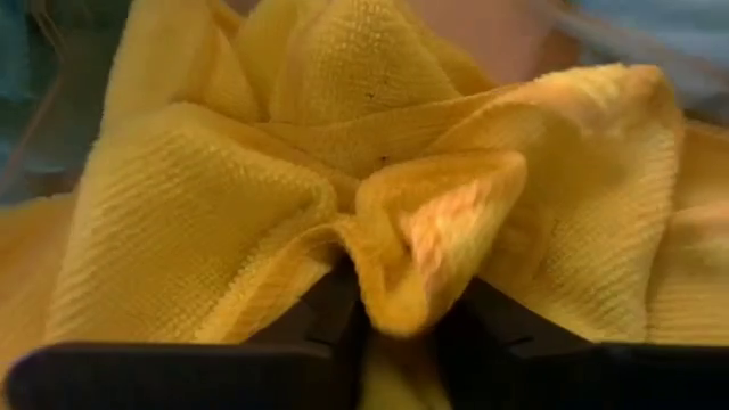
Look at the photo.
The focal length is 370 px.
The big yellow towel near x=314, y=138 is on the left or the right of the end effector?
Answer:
left
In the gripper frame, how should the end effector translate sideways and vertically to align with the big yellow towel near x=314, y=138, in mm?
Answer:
26 mm left / 37 mm up
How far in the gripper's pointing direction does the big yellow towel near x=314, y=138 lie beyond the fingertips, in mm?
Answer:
about 17 mm
